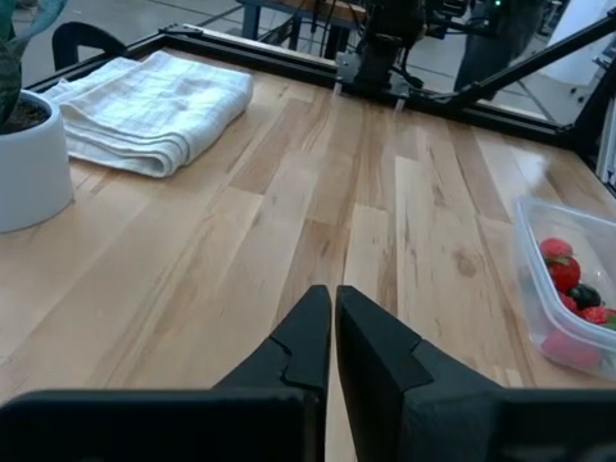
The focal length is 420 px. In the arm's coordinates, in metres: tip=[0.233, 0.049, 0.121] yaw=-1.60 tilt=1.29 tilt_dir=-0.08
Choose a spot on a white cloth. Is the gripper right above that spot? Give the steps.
White cloth: pixel (150, 109)
Where the gripper would land: below the image
Gap right in the image ~ -0.160 m
Gap up in the image ~ 0.373 m
Image right, in the arm's axes = (cos(yaw), sin(yaw)) = (cos(-1.60), sin(-1.60)) = (-0.029, -1.000)
Image up, in the arm's axes = (-sin(yaw), cos(yaw)) = (1.000, -0.029)
Move = gap right * image right + gap up * image up = -0.160 * (-0.029, -1.000) + 0.373 * (1.000, -0.029) = (0.378, 0.149) m
New position = tip + move = (0.233, 0.049) + (0.378, 0.149) = (0.611, 0.198) m
Length of the move = sqrt(0.378**2 + 0.149**2) = 0.406 m
Lined up (within 0.02 m)? 0.406 >= 0.02, so no
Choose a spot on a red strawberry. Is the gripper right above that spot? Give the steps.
Red strawberry: pixel (564, 267)
Where the gripper would land: below the image
Gap right in the image ~ 0.240 m
Gap up in the image ~ 0.194 m
Image right, in the arm's axes = (cos(yaw), sin(yaw)) = (cos(-1.60), sin(-1.60)) = (-0.029, -1.000)
Image up, in the arm's axes = (-sin(yaw), cos(yaw)) = (1.000, -0.029)
Move = gap right * image right + gap up * image up = 0.240 * (-0.029, -1.000) + 0.194 * (1.000, -0.029) = (0.187, -0.246) m
New position = tip + move = (0.233, 0.049) + (0.187, -0.246) = (0.420, -0.197) m
Length of the move = sqrt(0.187**2 + (-0.246)**2) = 0.309 m
Lined up (within 0.02 m)? 0.309 >= 0.02, so no
